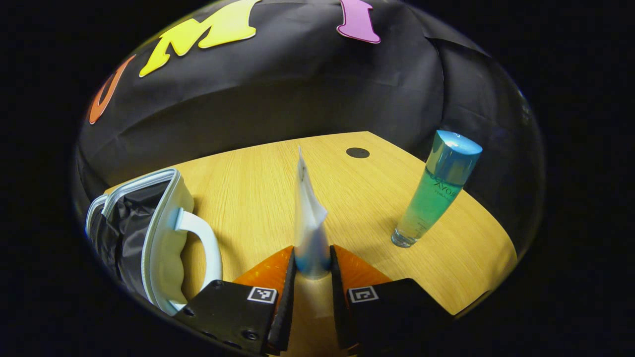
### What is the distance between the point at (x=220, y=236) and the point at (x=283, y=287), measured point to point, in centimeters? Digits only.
13

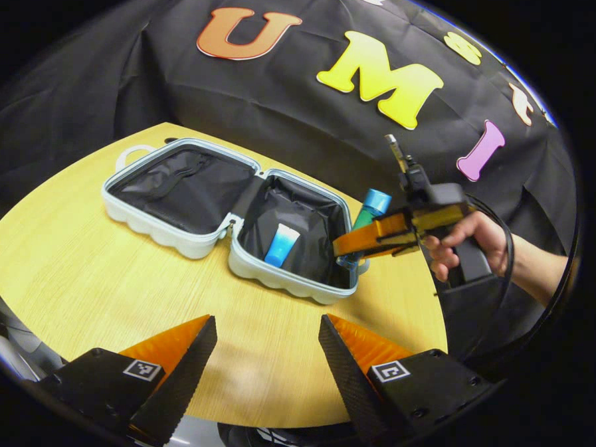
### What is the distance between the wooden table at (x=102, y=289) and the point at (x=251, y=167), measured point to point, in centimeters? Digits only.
42

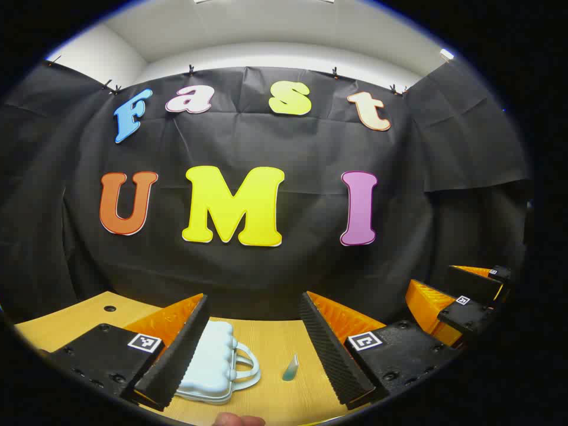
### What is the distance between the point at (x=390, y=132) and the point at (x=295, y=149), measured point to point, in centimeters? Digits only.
45

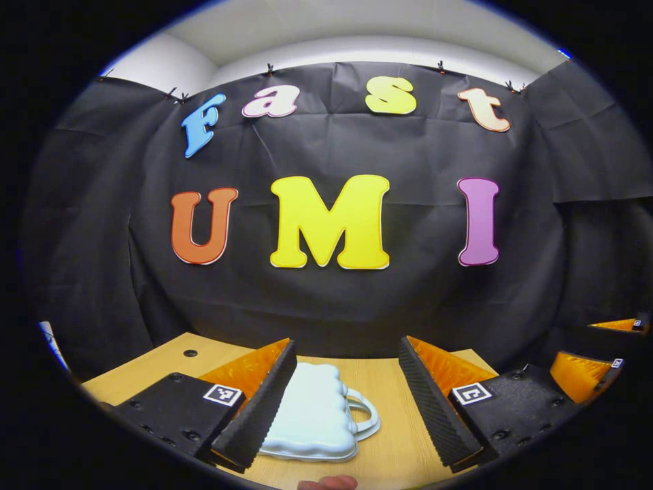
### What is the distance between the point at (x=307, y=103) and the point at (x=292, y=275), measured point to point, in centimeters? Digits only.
59

